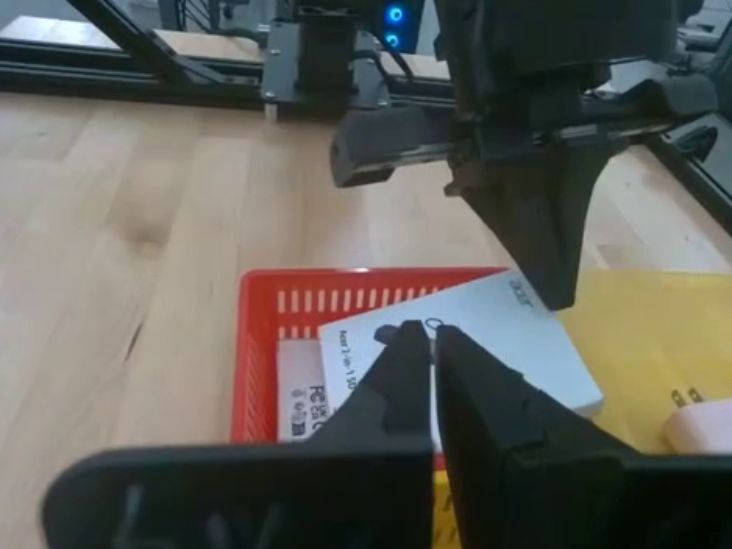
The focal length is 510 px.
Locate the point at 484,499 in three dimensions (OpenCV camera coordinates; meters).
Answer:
(0.017, 0.033, 0.072)

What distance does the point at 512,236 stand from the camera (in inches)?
9.59

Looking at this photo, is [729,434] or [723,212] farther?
[723,212]

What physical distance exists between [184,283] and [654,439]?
0.299 m

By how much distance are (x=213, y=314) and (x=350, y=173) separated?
0.146 metres

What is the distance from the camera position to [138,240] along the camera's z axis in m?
0.356

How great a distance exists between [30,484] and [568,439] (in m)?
0.253

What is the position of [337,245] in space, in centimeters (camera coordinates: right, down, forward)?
(-2.0, -2.1, 37.6)

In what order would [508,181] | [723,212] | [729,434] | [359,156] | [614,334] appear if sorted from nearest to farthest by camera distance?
1. [359,156]
2. [508,181]
3. [729,434]
4. [614,334]
5. [723,212]

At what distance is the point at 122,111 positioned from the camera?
0.480 meters

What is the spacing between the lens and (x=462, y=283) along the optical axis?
287 mm

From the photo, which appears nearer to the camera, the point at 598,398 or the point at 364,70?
the point at 598,398

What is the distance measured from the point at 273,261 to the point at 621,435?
24.4 cm

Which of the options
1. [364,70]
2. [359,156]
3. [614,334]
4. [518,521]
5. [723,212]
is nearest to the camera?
[518,521]

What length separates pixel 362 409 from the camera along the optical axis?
2.73 inches

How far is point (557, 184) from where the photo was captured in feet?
0.760

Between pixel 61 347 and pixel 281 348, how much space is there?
121 mm

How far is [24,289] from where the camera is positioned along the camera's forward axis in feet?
1.029

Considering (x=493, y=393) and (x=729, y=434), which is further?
(x=729, y=434)

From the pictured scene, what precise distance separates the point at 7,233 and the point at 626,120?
1.247 feet

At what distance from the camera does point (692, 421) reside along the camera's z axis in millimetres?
264

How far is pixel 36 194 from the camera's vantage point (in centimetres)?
38.0

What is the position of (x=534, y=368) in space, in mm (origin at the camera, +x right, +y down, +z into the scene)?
(76, 42, 224)
